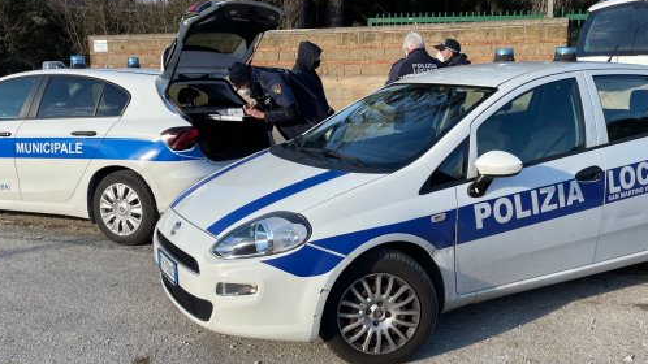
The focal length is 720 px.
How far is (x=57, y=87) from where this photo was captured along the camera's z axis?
256 inches

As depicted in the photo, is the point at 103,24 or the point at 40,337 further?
the point at 103,24

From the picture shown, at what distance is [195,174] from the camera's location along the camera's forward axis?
5.92 m

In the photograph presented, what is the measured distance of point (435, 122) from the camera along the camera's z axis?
4.29 meters

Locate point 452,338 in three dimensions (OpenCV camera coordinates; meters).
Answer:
(0.75, 0.92, 4.18)

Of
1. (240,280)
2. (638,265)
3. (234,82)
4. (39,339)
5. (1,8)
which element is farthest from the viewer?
(1,8)

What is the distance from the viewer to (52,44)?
1794 cm

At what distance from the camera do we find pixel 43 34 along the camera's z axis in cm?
1771

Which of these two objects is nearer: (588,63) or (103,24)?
(588,63)

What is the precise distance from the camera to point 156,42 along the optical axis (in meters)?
14.1

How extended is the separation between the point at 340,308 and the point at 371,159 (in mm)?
935

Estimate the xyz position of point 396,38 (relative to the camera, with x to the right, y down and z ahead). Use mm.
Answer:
(1231, -2452, 12280)

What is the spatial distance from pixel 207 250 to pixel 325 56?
9518 millimetres

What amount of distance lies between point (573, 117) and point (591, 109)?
5.5 inches

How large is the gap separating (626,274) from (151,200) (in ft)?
12.4

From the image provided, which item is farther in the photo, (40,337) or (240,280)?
(40,337)

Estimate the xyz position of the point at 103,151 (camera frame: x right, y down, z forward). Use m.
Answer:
(-1.87, -0.26, 6.04)

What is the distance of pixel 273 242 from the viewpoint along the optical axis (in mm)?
3614

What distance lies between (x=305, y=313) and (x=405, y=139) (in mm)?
1263

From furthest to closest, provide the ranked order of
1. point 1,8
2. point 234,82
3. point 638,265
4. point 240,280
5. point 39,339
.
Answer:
point 1,8, point 234,82, point 638,265, point 39,339, point 240,280

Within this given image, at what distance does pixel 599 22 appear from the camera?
7.25m

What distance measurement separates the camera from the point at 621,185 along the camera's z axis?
14.6 ft

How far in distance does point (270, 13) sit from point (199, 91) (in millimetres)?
995
